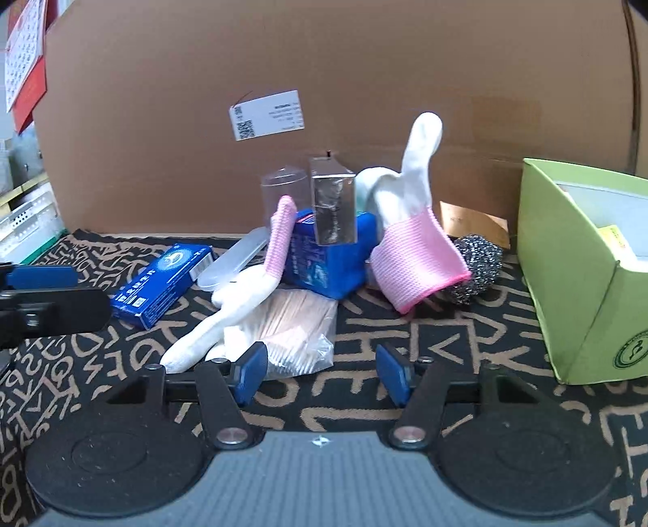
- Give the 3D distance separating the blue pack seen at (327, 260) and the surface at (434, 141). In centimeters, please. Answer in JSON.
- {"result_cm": 10.9}
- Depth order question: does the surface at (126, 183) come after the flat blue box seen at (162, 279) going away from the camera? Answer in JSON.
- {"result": true}
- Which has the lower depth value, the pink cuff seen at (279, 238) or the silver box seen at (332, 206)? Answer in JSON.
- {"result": "silver box"}
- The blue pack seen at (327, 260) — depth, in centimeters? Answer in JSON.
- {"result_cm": 20.5}
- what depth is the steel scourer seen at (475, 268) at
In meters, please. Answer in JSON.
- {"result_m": 0.192}
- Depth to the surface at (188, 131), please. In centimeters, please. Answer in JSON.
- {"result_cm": 30.5}
